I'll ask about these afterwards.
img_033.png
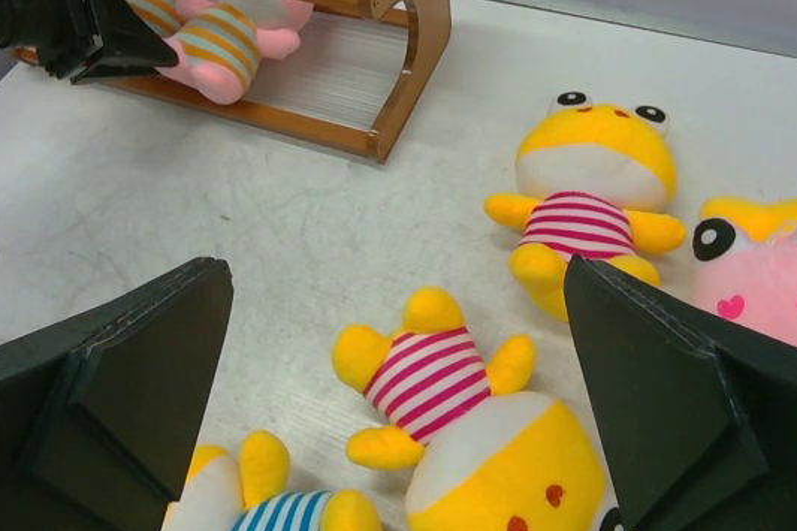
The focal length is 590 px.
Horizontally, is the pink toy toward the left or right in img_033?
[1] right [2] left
[1] right
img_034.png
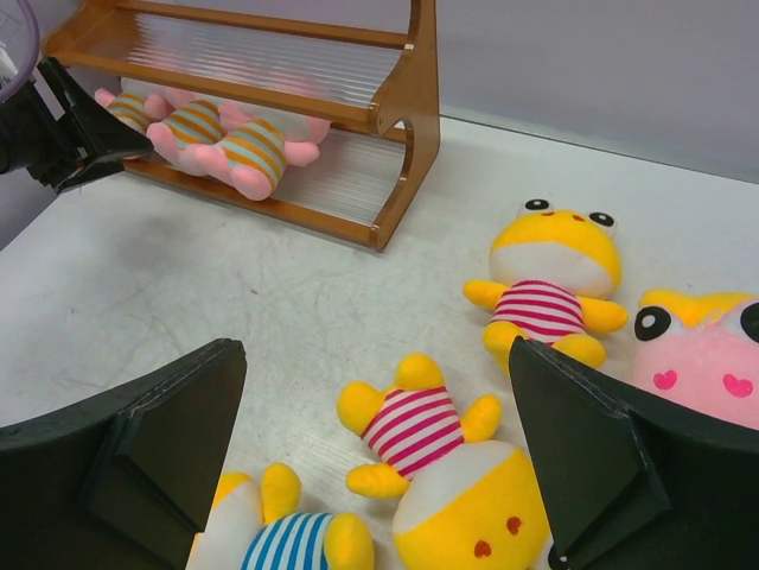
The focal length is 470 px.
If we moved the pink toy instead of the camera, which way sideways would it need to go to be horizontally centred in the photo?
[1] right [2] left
[2] left
